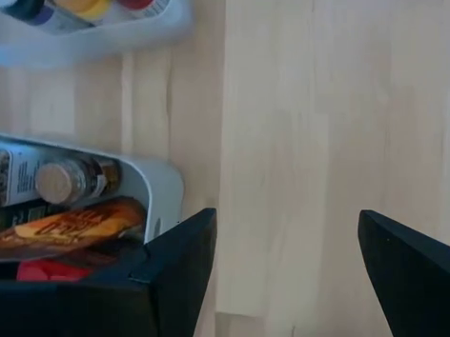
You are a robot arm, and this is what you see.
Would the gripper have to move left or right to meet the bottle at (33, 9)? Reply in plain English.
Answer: To grasp the bottle at (33, 9), the jaws have to slide left.
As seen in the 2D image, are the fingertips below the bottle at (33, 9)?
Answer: Yes.
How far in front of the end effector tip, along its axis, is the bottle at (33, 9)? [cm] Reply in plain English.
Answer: The forward offset of the bottle at (33, 9) from the gripper's fingertips along the tool axis is 13.3 centimetres.
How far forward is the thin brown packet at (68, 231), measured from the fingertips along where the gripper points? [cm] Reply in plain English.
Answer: Along the tool axis, the thin brown packet at (68, 231) sits beyond the tool tip by 8.3 centimetres.
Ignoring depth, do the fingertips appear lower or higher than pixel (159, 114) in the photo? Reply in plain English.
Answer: The fingertips are lower in the photo.
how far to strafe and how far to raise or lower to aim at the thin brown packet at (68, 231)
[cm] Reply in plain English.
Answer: For a straight-on approach to the thin brown packet at (68, 231), shift the end effector 13.9 centimetres left and 5.6 centimetres down.
